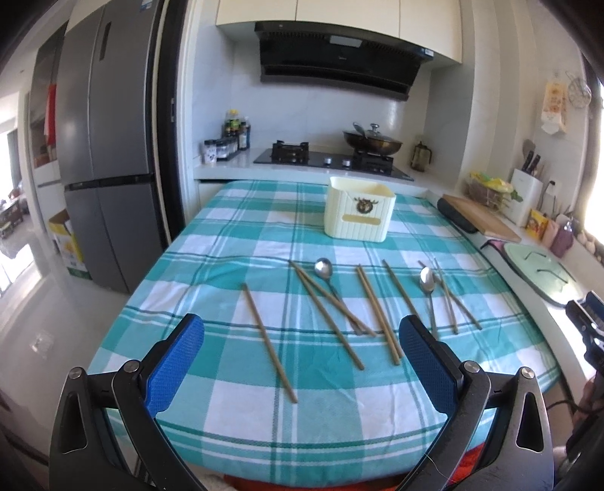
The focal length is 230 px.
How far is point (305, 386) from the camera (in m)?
0.25
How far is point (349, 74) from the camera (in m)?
0.99
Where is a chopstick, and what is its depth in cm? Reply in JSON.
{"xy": [246, 290], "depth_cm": 39.1}
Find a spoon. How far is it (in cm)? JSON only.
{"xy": [426, 277], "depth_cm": 43.1}
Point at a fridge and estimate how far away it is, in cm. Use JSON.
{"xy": [116, 127], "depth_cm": 68.1}
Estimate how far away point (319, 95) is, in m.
1.17
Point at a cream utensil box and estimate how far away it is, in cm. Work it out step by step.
Position in the image: (359, 207)
Opposite edges: (326, 205), (391, 214)
Apparent size = √((391 - 326)² + (214 - 205)²) = 66 px
True size ≈ 15.8 cm
Depth = focal length × true size / apparent size = 230 × 15.8 / 66 = 55.1 cm
